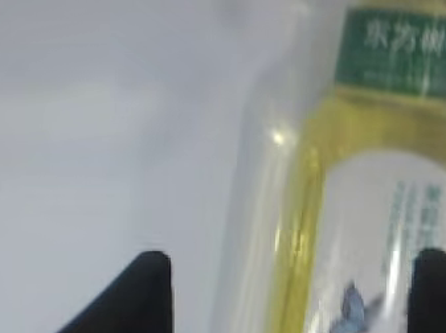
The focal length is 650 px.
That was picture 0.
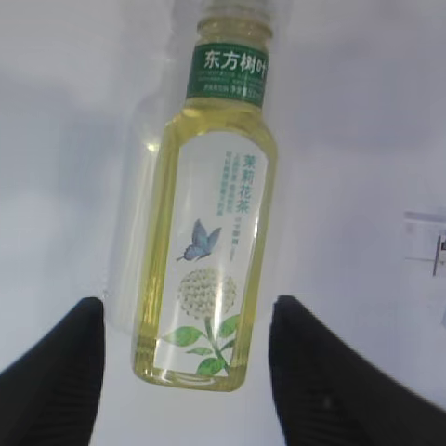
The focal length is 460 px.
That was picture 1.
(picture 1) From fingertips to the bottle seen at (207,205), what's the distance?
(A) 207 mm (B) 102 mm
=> B
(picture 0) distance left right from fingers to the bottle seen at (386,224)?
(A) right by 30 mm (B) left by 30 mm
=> A
